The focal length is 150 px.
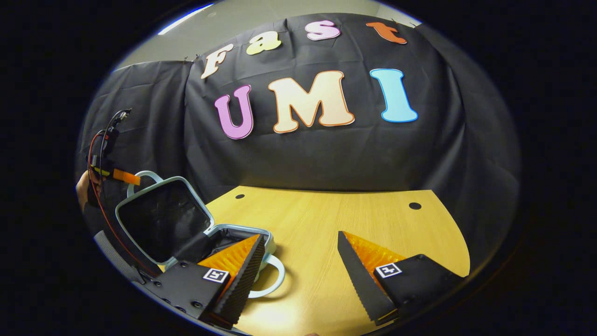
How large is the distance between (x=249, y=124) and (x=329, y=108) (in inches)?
15.52

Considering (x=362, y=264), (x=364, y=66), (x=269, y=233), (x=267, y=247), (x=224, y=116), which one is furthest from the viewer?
(x=224, y=116)

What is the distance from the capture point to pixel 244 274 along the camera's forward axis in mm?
77

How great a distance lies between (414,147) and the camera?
51.4 centimetres

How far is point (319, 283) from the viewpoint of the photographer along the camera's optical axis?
0.810 ft

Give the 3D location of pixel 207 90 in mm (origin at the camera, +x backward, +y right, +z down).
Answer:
(-705, -598, -610)

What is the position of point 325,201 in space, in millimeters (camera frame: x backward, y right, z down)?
(-618, 120, 142)

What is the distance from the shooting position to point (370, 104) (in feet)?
1.737

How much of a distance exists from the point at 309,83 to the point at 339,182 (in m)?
0.553

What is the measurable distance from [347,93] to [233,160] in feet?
2.364

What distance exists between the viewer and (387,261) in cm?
7.7

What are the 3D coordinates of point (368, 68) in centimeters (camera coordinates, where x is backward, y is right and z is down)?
(-46.7, 32.4, -54.0)

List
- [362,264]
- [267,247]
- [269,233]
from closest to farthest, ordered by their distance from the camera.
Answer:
[362,264], [267,247], [269,233]

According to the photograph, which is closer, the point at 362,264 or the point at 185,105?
the point at 362,264

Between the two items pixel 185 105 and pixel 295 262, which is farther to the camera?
pixel 185 105

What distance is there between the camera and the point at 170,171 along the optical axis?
70.8 centimetres

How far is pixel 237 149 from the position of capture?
767mm

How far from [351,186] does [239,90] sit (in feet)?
2.665

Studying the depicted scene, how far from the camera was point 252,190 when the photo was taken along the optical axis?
0.824m

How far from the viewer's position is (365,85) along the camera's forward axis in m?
0.505

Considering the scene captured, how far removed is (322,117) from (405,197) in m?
0.546

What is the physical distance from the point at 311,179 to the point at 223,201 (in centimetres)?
51.0

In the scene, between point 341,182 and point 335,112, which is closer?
point 335,112
